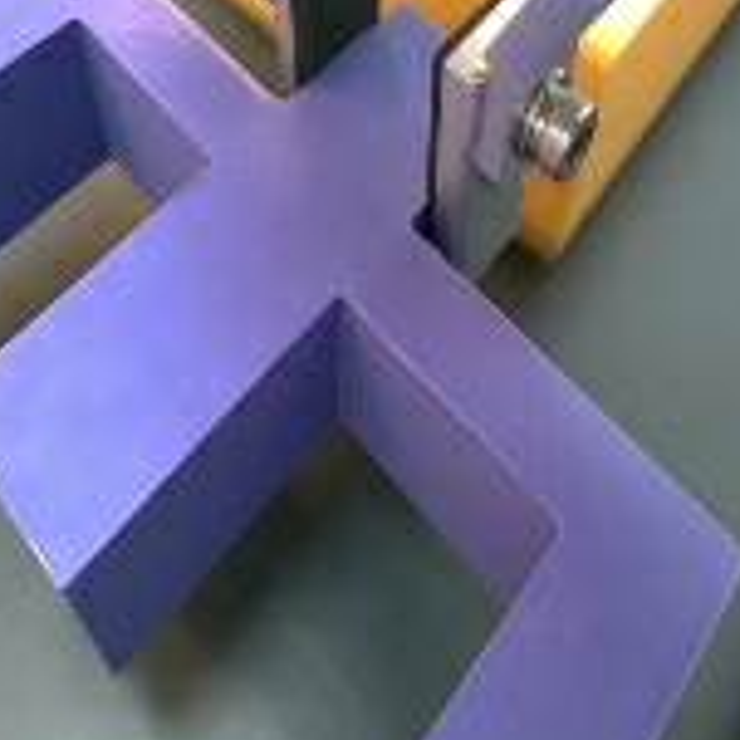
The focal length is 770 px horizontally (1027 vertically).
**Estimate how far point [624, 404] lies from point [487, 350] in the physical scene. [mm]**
Roughly 67 mm in a straight line.

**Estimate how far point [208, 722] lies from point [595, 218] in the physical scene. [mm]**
Roughly 135 mm in a straight line.

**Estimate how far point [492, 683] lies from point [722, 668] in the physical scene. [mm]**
Roughly 76 mm in a straight line.

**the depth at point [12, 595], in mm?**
Estimated at 156 mm.

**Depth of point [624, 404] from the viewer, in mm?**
Point [624, 404] sits about 181 mm away.

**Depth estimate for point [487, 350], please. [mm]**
Looks like 128 mm.

